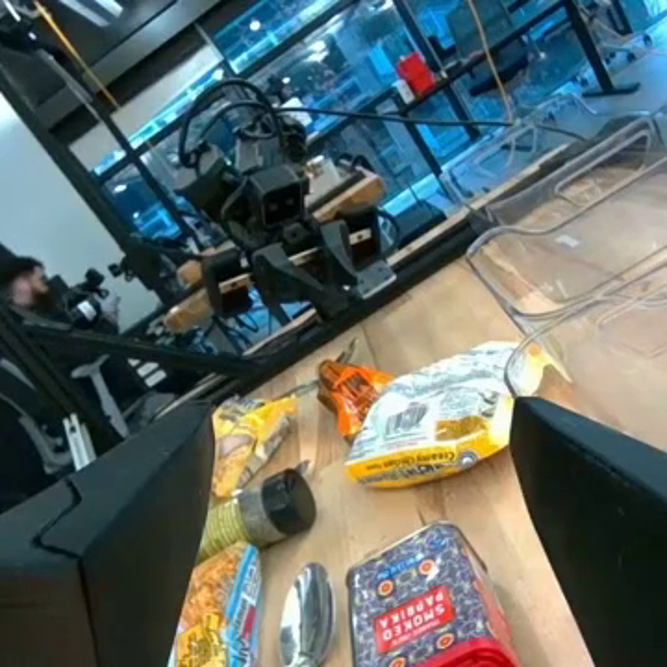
(1) At the same range, which of the black cap located at x=288, y=499 or the packet located at x=436, y=428 would return more points to a depth camera?
1. the packet
2. the black cap
Solution: 1.
(2) After swapping the positions of the black cap located at x=288, y=499 and the packet located at x=436, y=428 in an editor, which side of the packet located at x=436, y=428 is the black cap located at x=288, y=499 on, left or right?
1. left
2. right
Solution: 2.
(3) Would it be wrong to say the packet located at x=436, y=428 is in the left half of the picture?
1. no
2. yes
Solution: 2.
(4) If each had a box made to fit it snugly and you swapped their boxes, which would rattle around loosely, the packet located at x=436, y=428 or the black cap located at x=288, y=499?
1. the black cap
2. the packet
Solution: 1.
